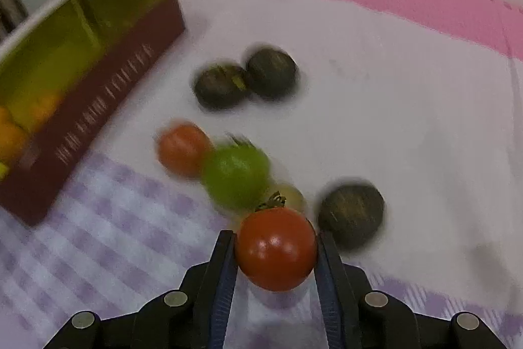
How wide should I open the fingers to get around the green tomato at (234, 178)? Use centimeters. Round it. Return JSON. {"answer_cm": 4}
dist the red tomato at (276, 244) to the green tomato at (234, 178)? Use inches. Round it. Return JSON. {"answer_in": 2}
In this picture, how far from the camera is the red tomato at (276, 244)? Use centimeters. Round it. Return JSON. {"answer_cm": 11}
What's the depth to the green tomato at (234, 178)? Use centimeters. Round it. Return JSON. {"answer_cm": 16}
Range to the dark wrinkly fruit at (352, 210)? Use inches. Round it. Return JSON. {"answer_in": 6}
